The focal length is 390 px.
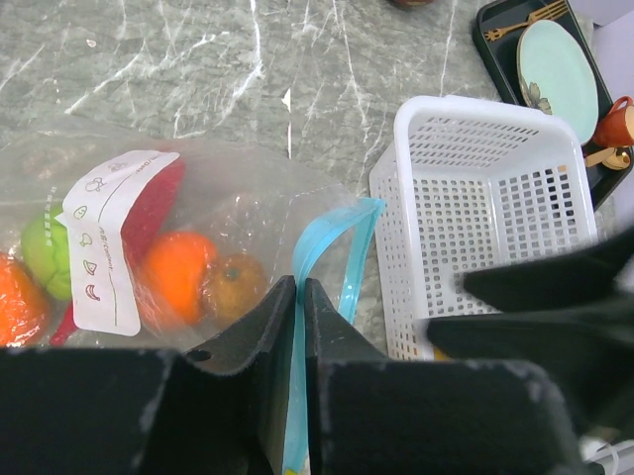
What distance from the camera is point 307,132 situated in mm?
404

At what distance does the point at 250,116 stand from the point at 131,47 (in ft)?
0.382

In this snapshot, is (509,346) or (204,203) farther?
(204,203)

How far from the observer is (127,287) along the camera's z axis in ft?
0.730

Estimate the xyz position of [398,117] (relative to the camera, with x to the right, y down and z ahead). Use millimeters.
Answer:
(70, -103, 324)

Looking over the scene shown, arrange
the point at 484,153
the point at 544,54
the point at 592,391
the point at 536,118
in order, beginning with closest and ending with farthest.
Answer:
the point at 592,391 → the point at 536,118 → the point at 484,153 → the point at 544,54

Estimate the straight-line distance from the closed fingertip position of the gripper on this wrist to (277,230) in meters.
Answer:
0.229

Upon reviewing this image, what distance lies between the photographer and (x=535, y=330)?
16.7cm

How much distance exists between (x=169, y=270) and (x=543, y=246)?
16.65 inches

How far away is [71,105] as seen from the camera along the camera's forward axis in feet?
1.018

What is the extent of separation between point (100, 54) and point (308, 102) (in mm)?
194

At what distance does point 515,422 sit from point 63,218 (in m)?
0.279

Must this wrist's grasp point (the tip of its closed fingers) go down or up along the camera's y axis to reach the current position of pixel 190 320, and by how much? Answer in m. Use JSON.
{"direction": "down", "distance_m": 0.037}

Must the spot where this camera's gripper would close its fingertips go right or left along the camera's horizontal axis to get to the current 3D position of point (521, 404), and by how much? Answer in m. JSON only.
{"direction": "right", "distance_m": 0.023}

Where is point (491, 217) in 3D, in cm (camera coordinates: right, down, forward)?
(22.9, -3.0, 50.2)

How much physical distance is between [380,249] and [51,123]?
12.33 inches

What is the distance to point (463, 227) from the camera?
0.476 meters

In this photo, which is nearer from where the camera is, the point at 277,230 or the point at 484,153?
the point at 277,230

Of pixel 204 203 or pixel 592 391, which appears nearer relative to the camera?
pixel 592 391

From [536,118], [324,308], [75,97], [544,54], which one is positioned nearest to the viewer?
[324,308]

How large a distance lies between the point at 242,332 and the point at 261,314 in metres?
0.013

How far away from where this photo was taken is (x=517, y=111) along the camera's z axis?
392 millimetres

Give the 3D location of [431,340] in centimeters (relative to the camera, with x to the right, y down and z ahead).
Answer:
(6.0, 5.2, 19.9)

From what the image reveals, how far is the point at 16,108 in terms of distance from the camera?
293 mm

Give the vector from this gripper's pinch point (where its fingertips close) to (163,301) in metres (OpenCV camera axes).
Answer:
(-0.096, 0.023, 0.110)

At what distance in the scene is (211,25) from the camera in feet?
1.218

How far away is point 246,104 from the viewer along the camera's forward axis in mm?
377
